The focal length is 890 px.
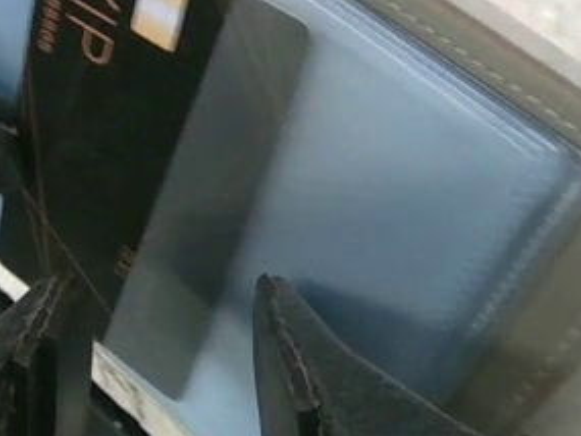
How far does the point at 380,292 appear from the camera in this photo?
13.9cm

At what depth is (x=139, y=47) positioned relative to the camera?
14.7 cm

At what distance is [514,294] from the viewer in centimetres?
13.1

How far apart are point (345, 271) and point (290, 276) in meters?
0.011

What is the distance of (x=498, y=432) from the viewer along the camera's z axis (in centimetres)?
14.5

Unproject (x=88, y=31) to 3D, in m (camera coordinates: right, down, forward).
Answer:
(-0.035, -0.032, 0.151)

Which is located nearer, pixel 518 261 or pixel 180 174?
pixel 518 261

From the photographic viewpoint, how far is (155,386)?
0.585 ft

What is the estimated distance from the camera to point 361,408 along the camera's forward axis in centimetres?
9.0

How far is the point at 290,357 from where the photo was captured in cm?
10.6

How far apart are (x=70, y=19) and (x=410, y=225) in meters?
0.069

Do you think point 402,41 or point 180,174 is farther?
point 180,174

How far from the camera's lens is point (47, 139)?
6.54 inches

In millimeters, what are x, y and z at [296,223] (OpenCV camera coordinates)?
(1, 1, 144)

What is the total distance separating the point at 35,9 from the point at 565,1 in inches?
3.52

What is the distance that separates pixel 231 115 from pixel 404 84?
30 mm

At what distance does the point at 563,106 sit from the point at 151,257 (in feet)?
0.255

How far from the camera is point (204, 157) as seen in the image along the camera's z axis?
0.149 meters

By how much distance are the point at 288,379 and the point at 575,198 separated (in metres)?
0.048

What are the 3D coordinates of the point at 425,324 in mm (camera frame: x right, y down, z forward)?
(20, 16, 137)
